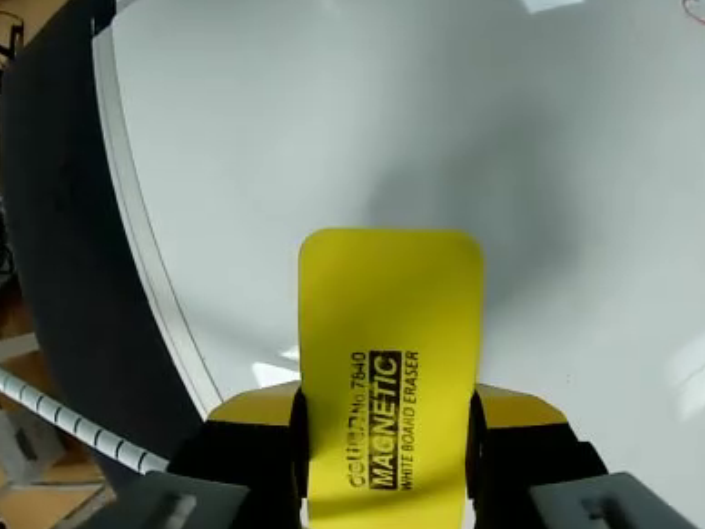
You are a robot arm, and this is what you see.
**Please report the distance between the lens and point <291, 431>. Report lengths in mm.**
80 millimeters.

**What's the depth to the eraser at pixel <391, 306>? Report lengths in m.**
0.091 meters.

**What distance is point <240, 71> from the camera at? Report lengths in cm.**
16.6 centimeters.

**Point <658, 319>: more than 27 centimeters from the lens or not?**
No.

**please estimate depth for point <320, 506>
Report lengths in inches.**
3.7 inches.

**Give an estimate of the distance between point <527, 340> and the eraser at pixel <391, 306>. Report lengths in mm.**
101 millimeters.

